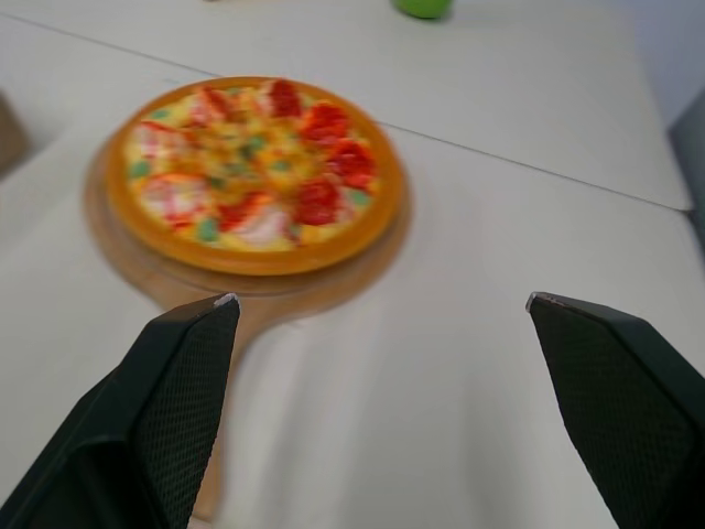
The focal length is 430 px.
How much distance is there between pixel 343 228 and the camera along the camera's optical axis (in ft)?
0.75

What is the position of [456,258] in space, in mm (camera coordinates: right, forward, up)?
(61, 259, 4)

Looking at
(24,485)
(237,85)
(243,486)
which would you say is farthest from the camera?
(237,85)

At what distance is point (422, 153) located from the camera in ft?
1.04

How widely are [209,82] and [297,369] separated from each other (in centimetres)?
19.2

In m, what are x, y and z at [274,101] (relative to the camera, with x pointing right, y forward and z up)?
(-0.050, 0.271, 0.102)

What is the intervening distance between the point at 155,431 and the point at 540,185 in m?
0.32

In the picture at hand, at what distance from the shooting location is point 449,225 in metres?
0.28

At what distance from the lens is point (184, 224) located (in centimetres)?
21.3

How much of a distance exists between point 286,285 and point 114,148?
12.1 cm

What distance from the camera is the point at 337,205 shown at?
0.775 feet

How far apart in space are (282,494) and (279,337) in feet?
0.22

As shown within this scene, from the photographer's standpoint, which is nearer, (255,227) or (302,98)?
(255,227)

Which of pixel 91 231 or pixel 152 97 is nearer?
pixel 91 231

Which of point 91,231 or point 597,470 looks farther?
point 91,231

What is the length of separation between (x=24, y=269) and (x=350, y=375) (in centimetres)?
16.9

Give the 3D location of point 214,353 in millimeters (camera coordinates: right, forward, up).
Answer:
(-27, 84, -17)

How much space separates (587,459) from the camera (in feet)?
0.26

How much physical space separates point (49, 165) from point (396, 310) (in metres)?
0.22

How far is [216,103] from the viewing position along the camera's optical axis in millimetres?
266

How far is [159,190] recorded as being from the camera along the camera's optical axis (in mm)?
223

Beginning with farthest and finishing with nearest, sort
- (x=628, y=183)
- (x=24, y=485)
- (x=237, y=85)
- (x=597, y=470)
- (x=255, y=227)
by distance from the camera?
(x=628, y=183) > (x=237, y=85) > (x=255, y=227) > (x=597, y=470) > (x=24, y=485)

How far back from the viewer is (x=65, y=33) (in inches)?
13.31
